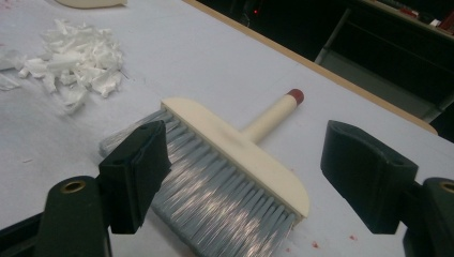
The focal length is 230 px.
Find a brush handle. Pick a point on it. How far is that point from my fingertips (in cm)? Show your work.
Where the fingertips would meet: at (244, 142), depth ~ 11.2 cm
Brush handle: at (270, 119), depth ~ 26.6 cm
Ahead = object depth - fingertip depth = 26.6 - 11.2 = 15.4 cm
Right of the fingertips ~ 4.1 cm
Down from the fingertips ~ -1.7 cm
Total distance = sqrt(ahead**2 + right**2 + down**2) = sqrt(15.4**2 + 4.1**2 + (-1.7)**2) = 16.0 cm
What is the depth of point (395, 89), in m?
1.406
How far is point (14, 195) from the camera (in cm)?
14.8
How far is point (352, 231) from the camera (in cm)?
20.1
